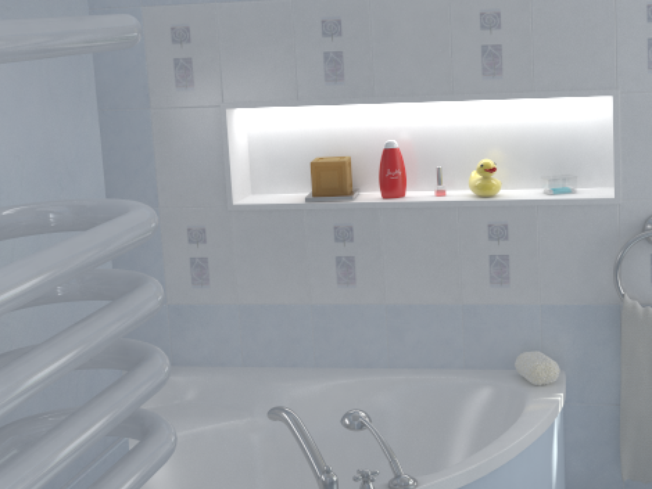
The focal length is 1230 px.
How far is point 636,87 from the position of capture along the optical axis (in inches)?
145

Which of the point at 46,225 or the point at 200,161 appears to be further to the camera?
the point at 200,161

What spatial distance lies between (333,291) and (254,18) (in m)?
0.92

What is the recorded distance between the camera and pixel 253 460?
391 cm

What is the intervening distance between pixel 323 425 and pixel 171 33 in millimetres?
1362

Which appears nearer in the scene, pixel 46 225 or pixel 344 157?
pixel 46 225

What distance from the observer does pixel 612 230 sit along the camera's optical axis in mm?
3794

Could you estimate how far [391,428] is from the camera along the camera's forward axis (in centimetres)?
396

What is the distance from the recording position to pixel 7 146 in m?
0.77

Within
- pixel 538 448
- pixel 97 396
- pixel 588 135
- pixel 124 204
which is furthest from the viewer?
pixel 588 135

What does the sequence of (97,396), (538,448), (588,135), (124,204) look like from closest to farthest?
(97,396)
(124,204)
(538,448)
(588,135)

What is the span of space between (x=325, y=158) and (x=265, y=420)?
0.88 m

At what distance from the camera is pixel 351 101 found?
392 centimetres

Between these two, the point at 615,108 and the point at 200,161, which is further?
the point at 200,161

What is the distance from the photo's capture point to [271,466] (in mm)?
3909

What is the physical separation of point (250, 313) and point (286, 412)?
42.8 inches

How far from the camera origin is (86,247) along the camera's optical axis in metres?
0.57

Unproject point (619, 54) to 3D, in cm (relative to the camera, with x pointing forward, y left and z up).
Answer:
(368, -89, 58)

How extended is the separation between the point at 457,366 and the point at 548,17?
1162mm

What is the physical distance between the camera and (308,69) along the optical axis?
3.94 meters

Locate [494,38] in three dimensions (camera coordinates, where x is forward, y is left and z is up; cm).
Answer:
(377, -52, 64)

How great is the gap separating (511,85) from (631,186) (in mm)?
487

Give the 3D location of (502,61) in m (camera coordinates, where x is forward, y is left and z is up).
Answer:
(3.78, -0.55, 0.57)
